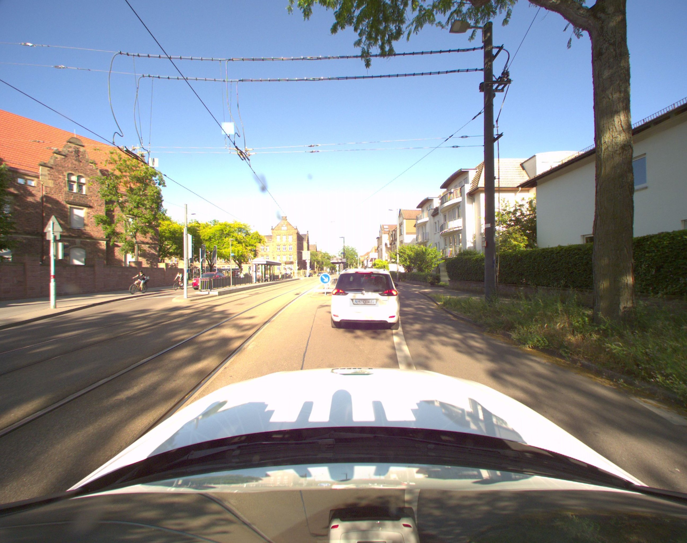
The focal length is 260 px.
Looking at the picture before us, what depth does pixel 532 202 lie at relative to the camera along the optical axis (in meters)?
18.9

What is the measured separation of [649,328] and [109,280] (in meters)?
30.4

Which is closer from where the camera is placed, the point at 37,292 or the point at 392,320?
the point at 392,320

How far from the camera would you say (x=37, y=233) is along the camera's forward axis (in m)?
28.3

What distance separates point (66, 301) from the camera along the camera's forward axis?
46.5 feet

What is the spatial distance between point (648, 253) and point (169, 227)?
6718 cm

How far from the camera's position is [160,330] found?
7.21m

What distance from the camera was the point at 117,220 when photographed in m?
31.0

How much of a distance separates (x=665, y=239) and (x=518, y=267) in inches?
204

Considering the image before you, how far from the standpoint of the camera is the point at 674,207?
10000 mm

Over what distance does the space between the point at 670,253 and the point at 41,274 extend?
2868 centimetres

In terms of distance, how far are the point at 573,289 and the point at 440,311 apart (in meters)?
4.58

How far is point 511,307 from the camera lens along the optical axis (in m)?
6.01

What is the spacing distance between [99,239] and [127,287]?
1472cm

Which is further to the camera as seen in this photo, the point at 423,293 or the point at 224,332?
the point at 423,293

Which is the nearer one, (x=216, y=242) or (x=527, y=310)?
(x=527, y=310)

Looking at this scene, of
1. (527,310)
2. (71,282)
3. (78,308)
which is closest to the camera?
(527,310)

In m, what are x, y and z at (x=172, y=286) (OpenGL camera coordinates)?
(-20.91, -1.92, -30.58)

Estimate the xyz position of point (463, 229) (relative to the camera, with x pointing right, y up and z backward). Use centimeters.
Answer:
(1136, 393, -2538)

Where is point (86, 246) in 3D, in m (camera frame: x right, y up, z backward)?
(-31.87, 2.76, -31.30)

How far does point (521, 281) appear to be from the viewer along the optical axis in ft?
38.1

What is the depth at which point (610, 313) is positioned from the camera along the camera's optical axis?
4560mm

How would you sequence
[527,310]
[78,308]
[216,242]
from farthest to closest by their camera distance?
[216,242], [78,308], [527,310]
